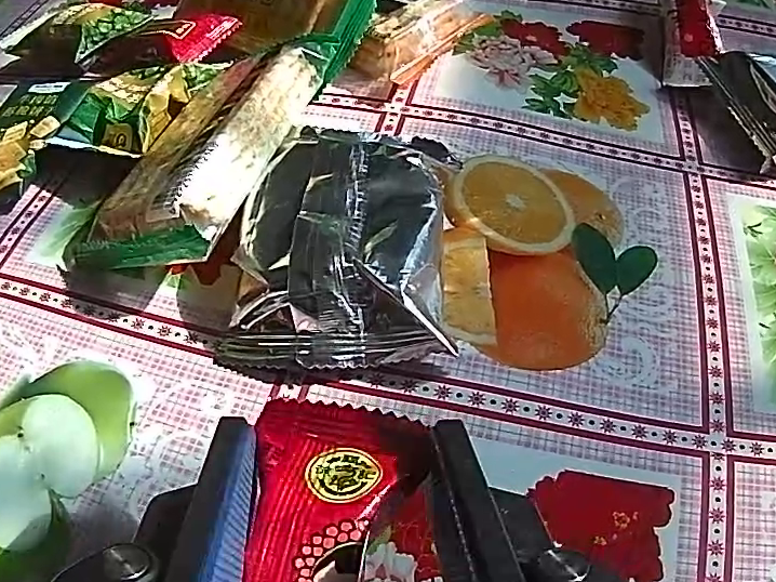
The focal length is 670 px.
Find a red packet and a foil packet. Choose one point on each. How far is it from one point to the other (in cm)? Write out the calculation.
Red packet: at (330, 462), depth: about 11.4 cm
Foil packet: at (347, 217), depth: about 19.1 cm
Gap in the image plane: about 4.8 cm
Depth gap = 19.1 - 11.4 = 7.7 cm
Distance = sqrt(gap in the image plane^2 + depth gap^2) = sqrt(4.8^2 + 7.7^2) = 9.1 cm
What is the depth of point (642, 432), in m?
0.165
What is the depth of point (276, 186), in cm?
20.8
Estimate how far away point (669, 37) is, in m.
0.279
